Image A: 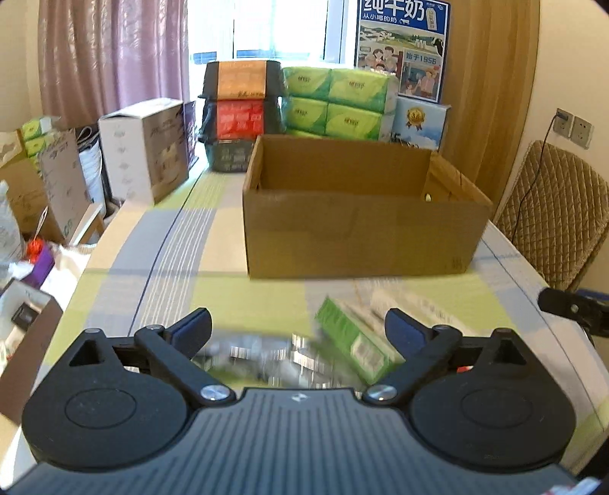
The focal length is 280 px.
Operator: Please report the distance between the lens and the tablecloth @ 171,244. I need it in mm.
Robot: I'd estimate 416 millimetres.
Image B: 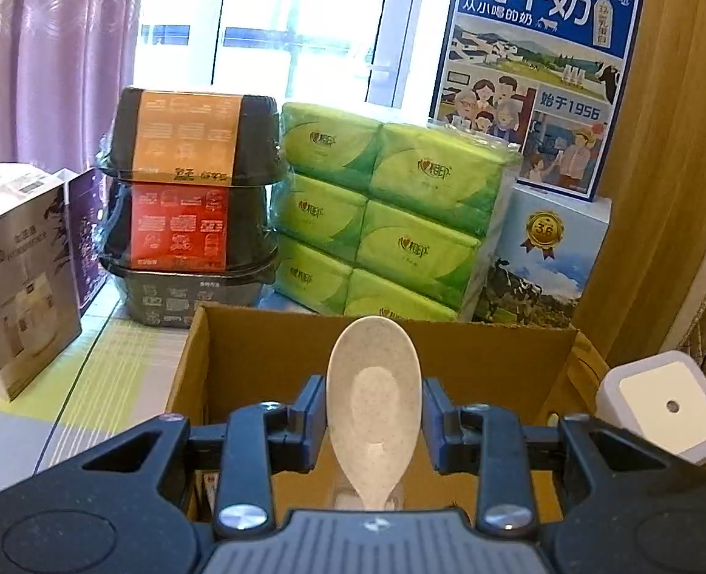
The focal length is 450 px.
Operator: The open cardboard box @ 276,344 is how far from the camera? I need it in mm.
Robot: The depth is 346 millimetres.
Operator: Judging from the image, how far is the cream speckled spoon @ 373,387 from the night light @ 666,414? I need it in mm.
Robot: Around 139 millimetres.
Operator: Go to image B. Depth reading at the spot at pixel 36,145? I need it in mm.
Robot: Roughly 1093 millimetres.
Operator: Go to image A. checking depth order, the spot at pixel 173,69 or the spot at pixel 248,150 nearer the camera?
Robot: The nearer one is the spot at pixel 248,150.
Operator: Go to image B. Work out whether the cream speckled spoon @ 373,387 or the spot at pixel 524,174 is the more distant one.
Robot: Farther: the spot at pixel 524,174
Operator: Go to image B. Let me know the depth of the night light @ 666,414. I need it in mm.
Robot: Depth: 166 millimetres.
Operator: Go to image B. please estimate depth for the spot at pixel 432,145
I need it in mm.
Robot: I'd say 409 millimetres.
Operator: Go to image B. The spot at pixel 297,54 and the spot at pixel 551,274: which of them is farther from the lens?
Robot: The spot at pixel 297,54 is further.
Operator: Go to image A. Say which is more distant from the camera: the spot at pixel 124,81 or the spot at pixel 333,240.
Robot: The spot at pixel 124,81, I'd say.
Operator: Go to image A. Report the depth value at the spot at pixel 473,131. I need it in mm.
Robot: It's roughly 755 millimetres from the lens.
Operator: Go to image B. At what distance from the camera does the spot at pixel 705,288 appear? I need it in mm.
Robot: I'd say 762 millimetres.
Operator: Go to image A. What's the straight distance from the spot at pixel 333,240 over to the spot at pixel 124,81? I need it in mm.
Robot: Looks like 1478 millimetres.
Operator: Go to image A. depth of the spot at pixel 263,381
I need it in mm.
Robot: About 245 millimetres from the camera.
